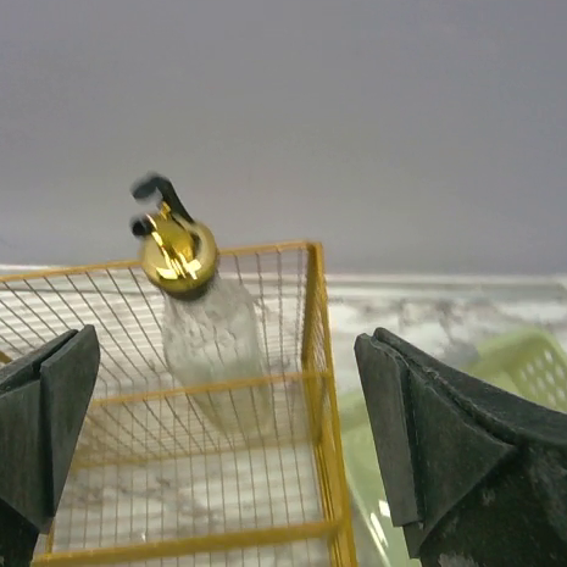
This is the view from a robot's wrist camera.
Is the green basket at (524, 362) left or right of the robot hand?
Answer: right
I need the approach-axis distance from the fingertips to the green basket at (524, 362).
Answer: 13.9 centimeters or so.
